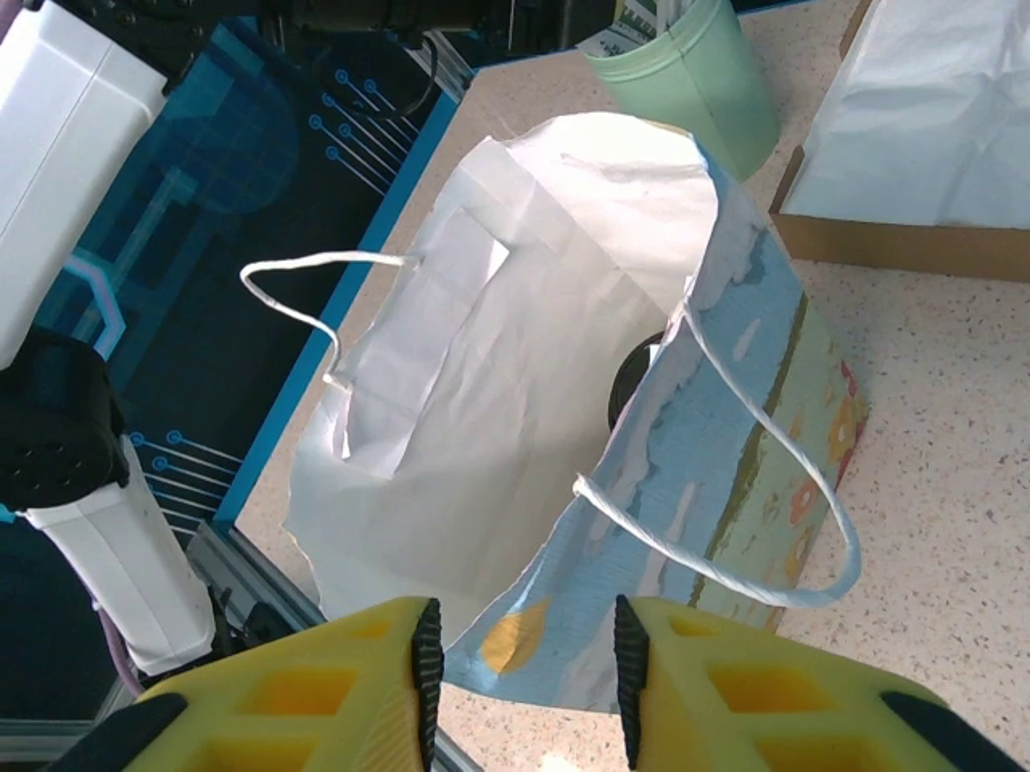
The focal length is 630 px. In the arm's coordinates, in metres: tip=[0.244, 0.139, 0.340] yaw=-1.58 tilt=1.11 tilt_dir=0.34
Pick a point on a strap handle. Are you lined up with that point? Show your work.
Strap handle: at (795, 599)
Spot straight below the gripper: (891, 727)
Gap right in the picture ≈ 0.017 m, ignoring height (the point only appears left of the landing spot because of the viewpoint)
Gap up in the picture ≈ 0.020 m
Picture right, in the arm's axes = (cos(yaw), sin(yaw)) = (cos(-1.58), sin(-1.58)) = (-0.009, -1.000)
Picture up, in the arm's axes = (-sin(yaw), cos(yaw)) = (1.000, -0.009)
Move = gap right * picture right + gap up * picture up = 0.017 * (-0.009, -1.000) + 0.020 * (1.000, -0.009) = (0.020, -0.017) m
Goal = tip + move = (0.244, 0.139) + (0.020, -0.017) = (0.264, 0.122) m
Distance to move = sqrt(0.020^2 + (-0.017)^2) = 0.026 m
Lined up (within 0.02 m)? 0.026 >= 0.02, so no
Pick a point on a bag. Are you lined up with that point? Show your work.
Bag: at (564, 240)
Spot straight below the gripper: (891, 727)
Gap right in the picture ≈ -0.067 m
Gap up in the picture ≈ 0.228 m
Picture right, in the arm's axes = (cos(yaw), sin(yaw)) = (cos(-1.58), sin(-1.58)) = (-0.009, -1.000)
Picture up, in the arm's axes = (-sin(yaw), cos(yaw)) = (1.000, -0.009)
Move = gap right * picture right + gap up * picture up = -0.067 * (-0.009, -1.000) + 0.228 * (1.000, -0.009) = (0.229, 0.065) m
Goal = tip + move = (0.244, 0.139) + (0.229, 0.065) = (0.473, 0.204) m
Distance to move = sqrt(0.229^2 + 0.065^2) = 0.238 m
Lined up (within 0.02 m)? 0.238 >= 0.02, so no
